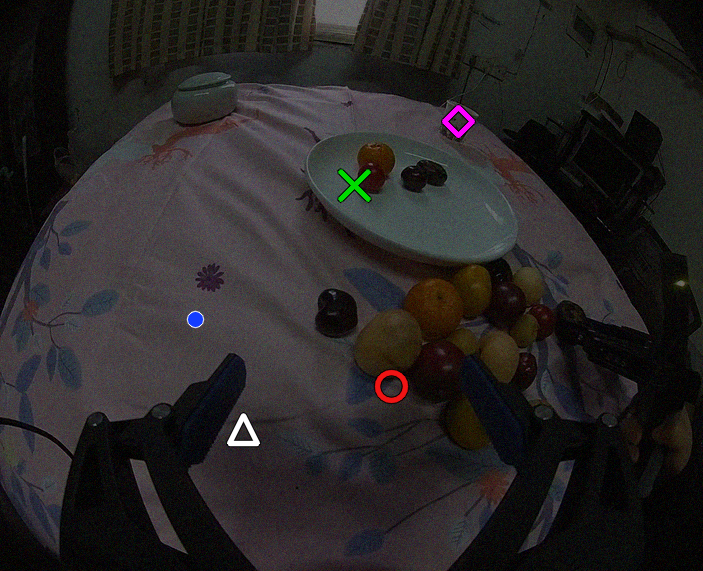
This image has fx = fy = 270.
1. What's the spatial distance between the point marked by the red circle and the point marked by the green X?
9 in
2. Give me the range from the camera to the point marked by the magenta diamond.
17 in
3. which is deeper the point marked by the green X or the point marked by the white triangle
the point marked by the green X
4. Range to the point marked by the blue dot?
7 in
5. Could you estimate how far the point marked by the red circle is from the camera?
7 in
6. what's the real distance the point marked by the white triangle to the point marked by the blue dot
3 in
